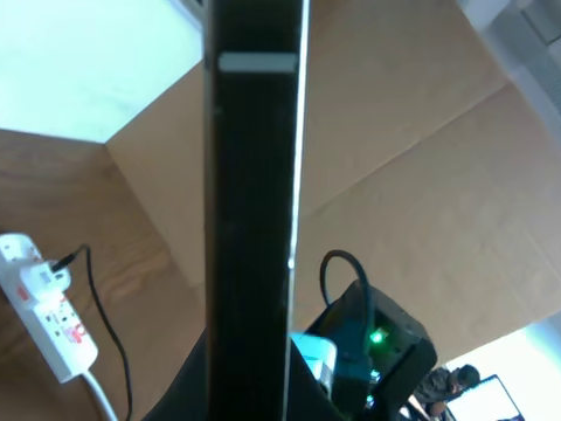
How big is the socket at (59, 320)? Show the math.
Actual span ≈ 20.3 cm
Opposite edges: (7, 234), (88, 368)
Span in the image = √((88 - 7)² + (368 - 234)²) = 157 px
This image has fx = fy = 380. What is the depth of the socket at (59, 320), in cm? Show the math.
Depth = focal length × actual span / span in the image = 380 × 20.3 / 157 = 49.1 cm
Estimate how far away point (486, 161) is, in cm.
70.7
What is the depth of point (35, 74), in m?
0.57
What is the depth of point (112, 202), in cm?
80.2
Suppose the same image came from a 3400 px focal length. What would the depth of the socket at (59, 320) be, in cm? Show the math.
Depth = focal length × actual span / span in the image = 3400 × 20.3 / 157 = 439.6 cm
